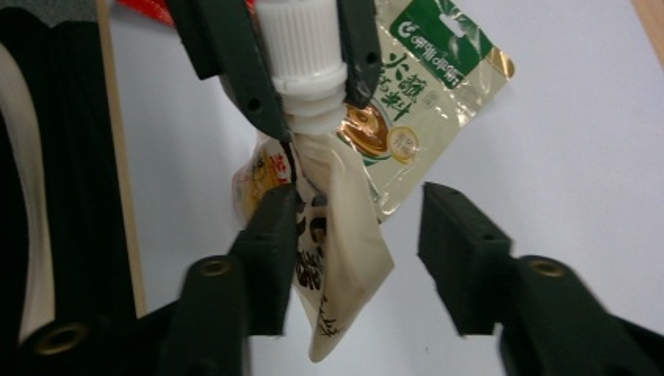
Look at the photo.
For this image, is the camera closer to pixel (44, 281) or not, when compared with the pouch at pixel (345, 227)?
nope
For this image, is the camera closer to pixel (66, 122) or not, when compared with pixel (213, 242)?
nope
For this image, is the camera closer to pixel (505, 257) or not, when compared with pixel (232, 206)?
yep
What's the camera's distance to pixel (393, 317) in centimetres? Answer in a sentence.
Pixel (393, 317) sits 22.9 cm from the camera.
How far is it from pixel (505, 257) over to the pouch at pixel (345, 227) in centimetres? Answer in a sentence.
Pixel (505, 257) and the pouch at pixel (345, 227) are 3.7 cm apart.
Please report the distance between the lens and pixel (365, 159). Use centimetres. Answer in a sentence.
By my estimate, pixel (365, 159) is 23.8 cm from the camera.
